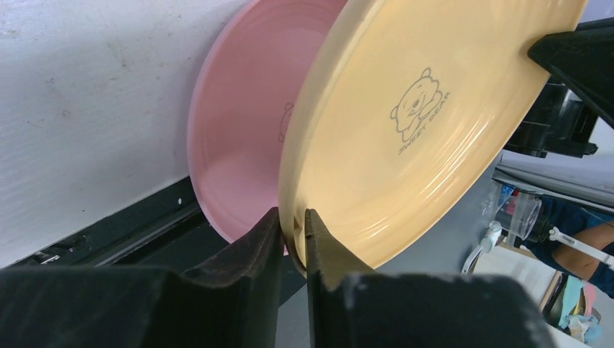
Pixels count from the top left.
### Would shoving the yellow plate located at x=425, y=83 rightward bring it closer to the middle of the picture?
no

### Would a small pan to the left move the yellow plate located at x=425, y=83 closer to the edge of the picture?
yes

